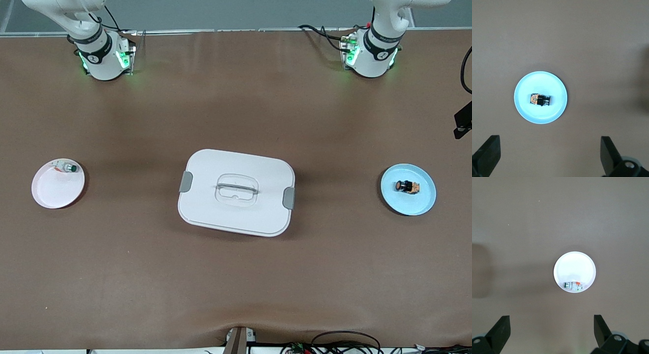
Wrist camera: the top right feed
(1) Is the orange switch at pixel x=539, y=99 at a distance of less than 29 cm from the tips of the gripper fingers?
Solution: no
